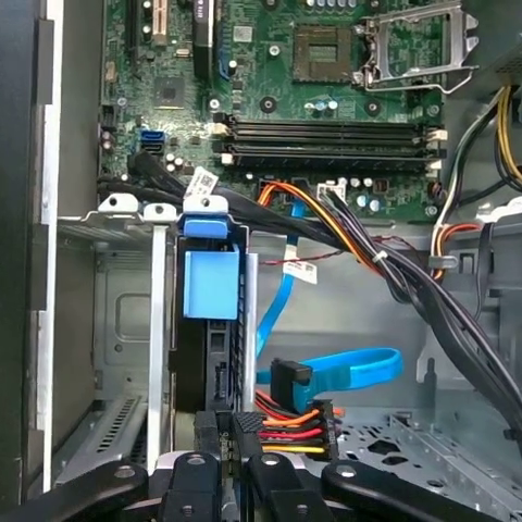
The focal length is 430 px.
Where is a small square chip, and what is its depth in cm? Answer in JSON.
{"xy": [170, 89], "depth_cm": 30.9}
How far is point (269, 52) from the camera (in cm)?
30.9
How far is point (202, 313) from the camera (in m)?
0.168
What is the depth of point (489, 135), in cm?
31.0
